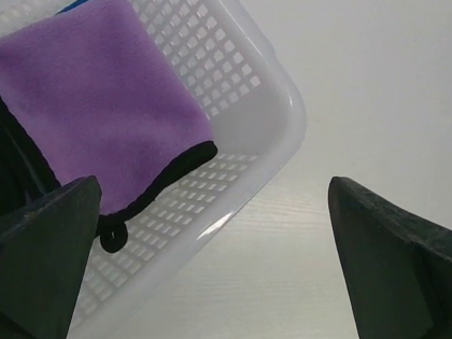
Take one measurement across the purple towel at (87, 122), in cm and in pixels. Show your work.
Physical span ≈ 13.8 cm
Opposite edges: (22, 30), (146, 204)
Apparent span = √((146 - 22)² + (204 - 30)²) = 214 px
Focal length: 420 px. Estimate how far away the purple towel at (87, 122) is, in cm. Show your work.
Distance = focal length · physical span / apparent span = 420 · 13.8 / 214 = 27.1 cm
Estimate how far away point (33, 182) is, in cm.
27.6
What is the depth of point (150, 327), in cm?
32.1
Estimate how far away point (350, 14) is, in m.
0.472
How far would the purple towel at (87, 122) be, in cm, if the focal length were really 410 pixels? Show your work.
Distance = focal length · physical span / apparent span = 410 · 13.8 / 214 = 26.4 cm
